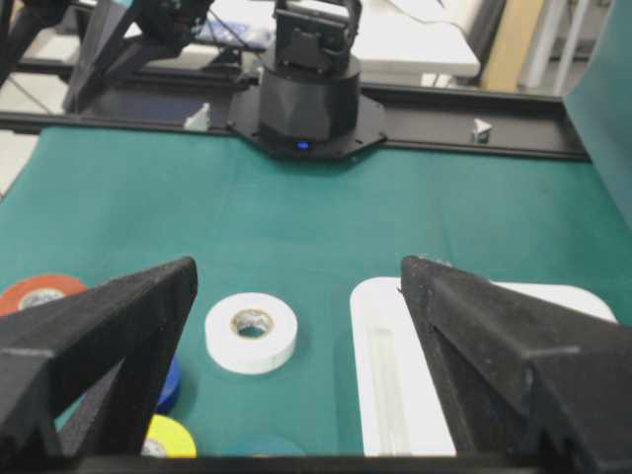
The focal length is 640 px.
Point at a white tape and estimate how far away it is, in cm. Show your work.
Pixel: (251, 326)
Endpoints: (205, 333), (295, 333)
Span in the image = 295 - 205 = 90 px
Actual span ~ 7.1 cm
Distance from the camera = focal length * actual span / span in the image = 640 * 7.1 / 90 = 50.5 cm
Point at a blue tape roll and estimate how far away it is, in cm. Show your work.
Pixel: (170, 404)
Endpoints: (163, 413), (179, 364)
Span in the image = sqrt((179 - 163)**2 + (413 - 364)**2) = 52 px
Actual span ~ 3.9 cm
Distance from the camera = focal length * actual span / span in the image = 640 * 3.9 / 52 = 48.0 cm
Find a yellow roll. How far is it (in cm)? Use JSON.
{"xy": [170, 439], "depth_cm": 42.6}
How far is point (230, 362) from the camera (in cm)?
49.7
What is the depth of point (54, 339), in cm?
9.3
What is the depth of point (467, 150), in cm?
79.8
